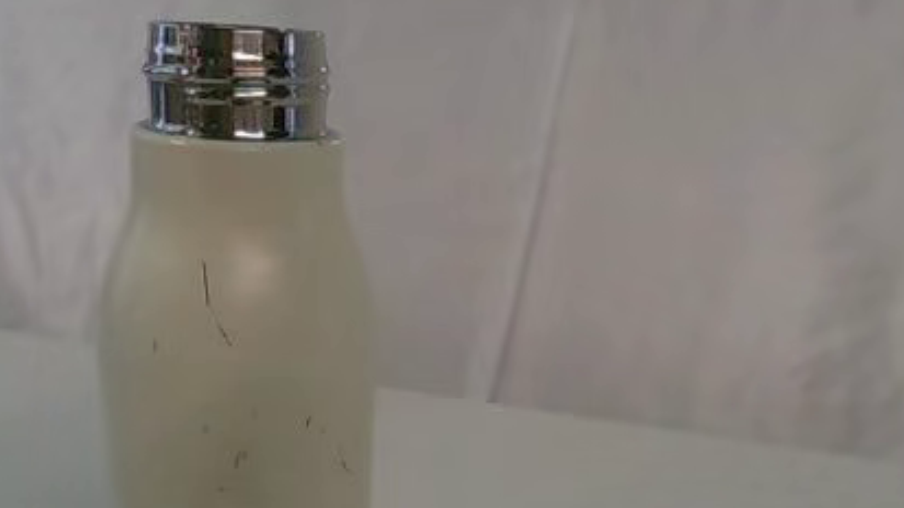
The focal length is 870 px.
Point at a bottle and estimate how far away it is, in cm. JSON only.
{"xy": [237, 298], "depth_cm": 18.3}
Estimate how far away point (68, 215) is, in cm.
65.0
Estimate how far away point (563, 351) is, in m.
0.60
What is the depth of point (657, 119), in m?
0.53
